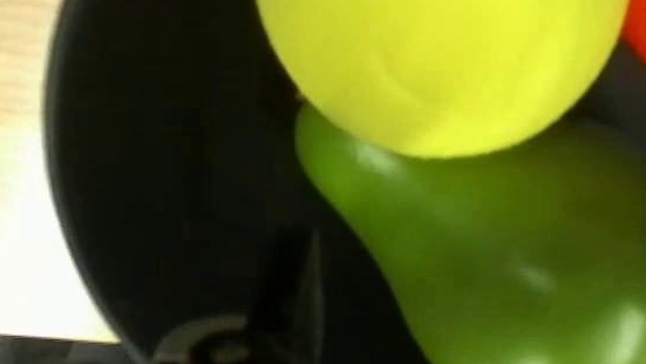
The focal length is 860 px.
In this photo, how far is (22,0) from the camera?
0.618 feet

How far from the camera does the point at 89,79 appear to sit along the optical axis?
128 millimetres

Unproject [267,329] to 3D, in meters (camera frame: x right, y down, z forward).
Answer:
(-0.007, 0.021, 0.121)

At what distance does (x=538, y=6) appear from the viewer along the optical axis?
119mm

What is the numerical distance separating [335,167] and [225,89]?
0.025 metres

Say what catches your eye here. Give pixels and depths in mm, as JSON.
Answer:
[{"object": "round bowl", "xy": [156, 66], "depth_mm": 144}]

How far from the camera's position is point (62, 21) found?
11.3cm

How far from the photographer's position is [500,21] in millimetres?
119

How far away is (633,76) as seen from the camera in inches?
7.30

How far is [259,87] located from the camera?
0.175m

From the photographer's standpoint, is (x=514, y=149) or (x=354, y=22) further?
(x=514, y=149)

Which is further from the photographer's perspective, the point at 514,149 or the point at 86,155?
the point at 514,149

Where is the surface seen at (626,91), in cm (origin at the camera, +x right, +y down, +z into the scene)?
(6.8, -2.1, 18.7)

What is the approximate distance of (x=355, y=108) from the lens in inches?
5.24

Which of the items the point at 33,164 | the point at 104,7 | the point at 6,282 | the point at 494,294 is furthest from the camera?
the point at 6,282

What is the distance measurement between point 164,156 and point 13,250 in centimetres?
9.9

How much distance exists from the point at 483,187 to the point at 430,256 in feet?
0.053

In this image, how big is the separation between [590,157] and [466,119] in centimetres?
3.7
